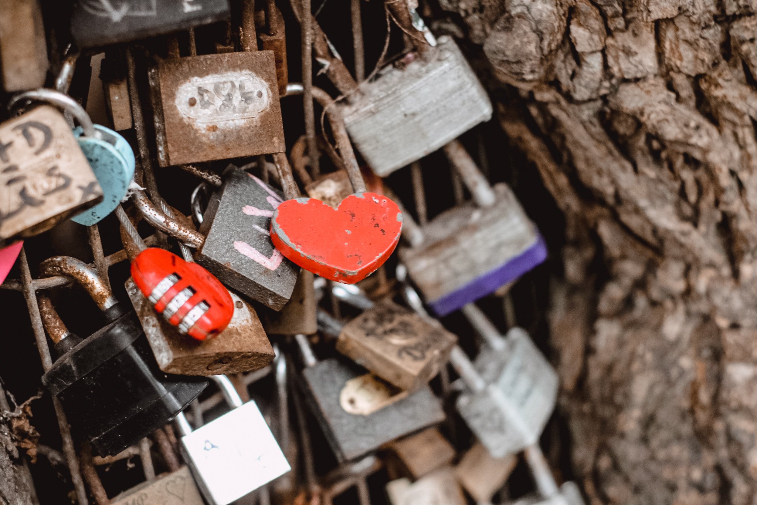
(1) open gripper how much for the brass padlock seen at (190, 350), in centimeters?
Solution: 3.4 cm.
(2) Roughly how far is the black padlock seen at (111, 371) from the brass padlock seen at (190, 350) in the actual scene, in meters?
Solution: 0.031 m.
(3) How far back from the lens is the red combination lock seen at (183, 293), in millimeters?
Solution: 195 mm.
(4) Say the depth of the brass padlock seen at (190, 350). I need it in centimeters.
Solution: 20.1 cm.
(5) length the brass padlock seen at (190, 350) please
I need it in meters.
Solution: 0.065 m.
